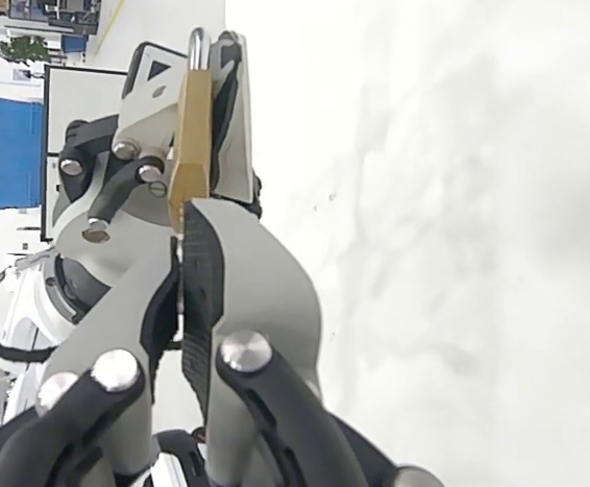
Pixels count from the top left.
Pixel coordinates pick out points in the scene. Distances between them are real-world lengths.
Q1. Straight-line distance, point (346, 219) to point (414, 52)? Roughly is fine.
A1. approximately 116mm

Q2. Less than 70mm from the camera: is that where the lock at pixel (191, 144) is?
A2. no

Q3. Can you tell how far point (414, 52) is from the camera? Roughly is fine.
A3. approximately 303mm

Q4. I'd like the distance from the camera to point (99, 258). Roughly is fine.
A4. approximately 217mm

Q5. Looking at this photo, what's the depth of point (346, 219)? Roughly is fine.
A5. approximately 370mm

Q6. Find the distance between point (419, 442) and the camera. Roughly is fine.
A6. approximately 316mm

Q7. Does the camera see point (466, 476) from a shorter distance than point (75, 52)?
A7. yes

